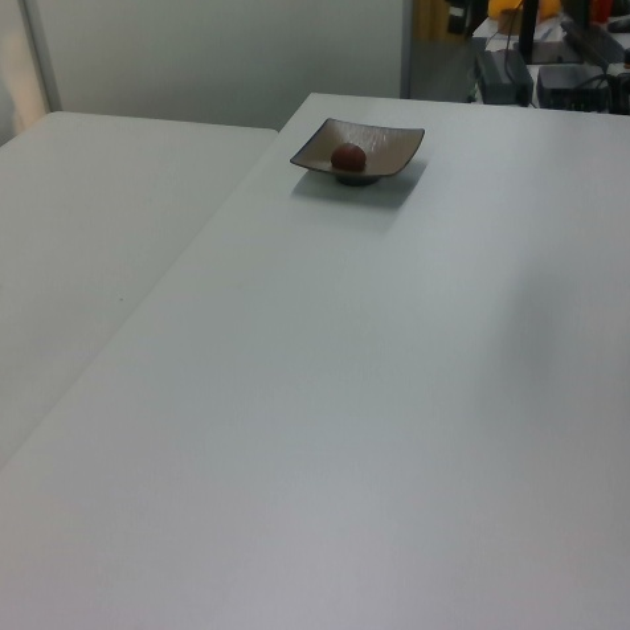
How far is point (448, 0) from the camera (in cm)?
101.6
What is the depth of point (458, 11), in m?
1.03
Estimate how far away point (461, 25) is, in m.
1.05
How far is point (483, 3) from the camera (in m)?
1.11
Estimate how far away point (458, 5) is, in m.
1.02
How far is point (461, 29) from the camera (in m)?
1.05
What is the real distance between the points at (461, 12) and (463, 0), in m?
0.03
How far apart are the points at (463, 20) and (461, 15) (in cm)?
1.1
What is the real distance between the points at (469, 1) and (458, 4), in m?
0.02
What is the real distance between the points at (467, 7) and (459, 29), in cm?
3.0
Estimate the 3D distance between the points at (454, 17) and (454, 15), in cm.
0.3
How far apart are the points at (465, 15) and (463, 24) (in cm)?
1.2
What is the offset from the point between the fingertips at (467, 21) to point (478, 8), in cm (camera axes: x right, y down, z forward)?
2.1, -2.8, 2.6
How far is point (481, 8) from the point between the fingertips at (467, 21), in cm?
4.4
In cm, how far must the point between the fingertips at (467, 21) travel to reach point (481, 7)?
4.4
